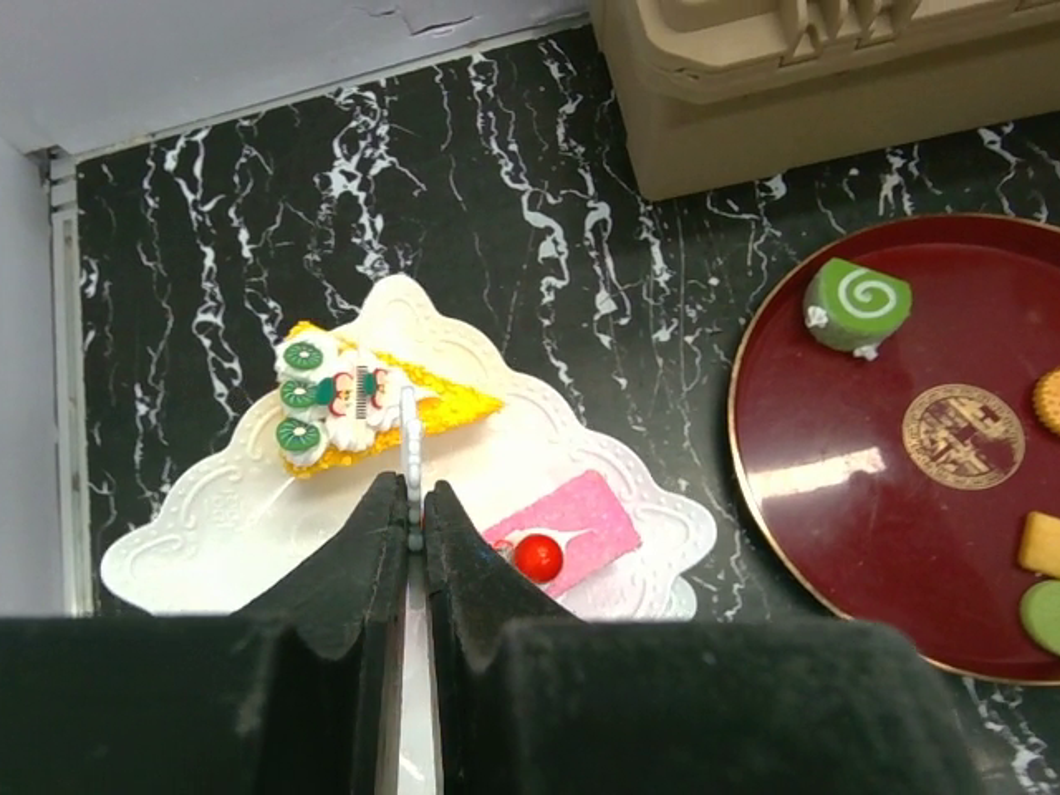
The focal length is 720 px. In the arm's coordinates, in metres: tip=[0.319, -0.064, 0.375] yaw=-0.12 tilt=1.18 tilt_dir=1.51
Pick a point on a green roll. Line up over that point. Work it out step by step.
Green roll: at (855, 297)
Where the gripper would land: (495, 586)
Gap right in the image ≈ 0.242 m
Gap up in the image ≈ 0.180 m
Image right, in the arm's axes = (cos(yaw), sin(yaw)) = (cos(-0.12), sin(-0.12)) = (0.993, -0.120)
Image up, in the arm's axes = (-sin(yaw), cos(yaw)) = (0.120, 0.993)
Move = gap right × image right + gap up × image up = 0.242 × (0.993, -0.120) + 0.180 × (0.120, 0.993) = (0.262, 0.150) m
Target = tip + move = (0.319, -0.064) + (0.262, 0.150) = (0.581, 0.086) m
Distance to move = √(0.262² + 0.150²) = 0.302 m
Lined up before moving (within 0.02 m)? 0.302 ≥ 0.02, so no
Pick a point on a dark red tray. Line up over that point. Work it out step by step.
Dark red tray: at (890, 529)
Where the gripper would land: (495, 586)
Gap right in the image ≈ 0.255 m
Gap up in the image ≈ 0.034 m
Image right, in the arm's axes = (cos(yaw), sin(yaw)) = (cos(-0.12), sin(-0.12)) = (0.993, -0.120)
Image up, in the arm's axes = (-sin(yaw), cos(yaw)) = (0.120, 0.993)
Move = gap right × image right + gap up × image up = 0.255 × (0.993, -0.120) + 0.034 × (0.120, 0.993) = (0.257, 0.003) m
Target = tip + move = (0.319, -0.064) + (0.257, 0.003) = (0.576, -0.061) m
Distance to move = √(0.257² + 0.003²) = 0.257 m
Lined up before moving (within 0.02 m)? 0.257 ≥ 0.02, so no
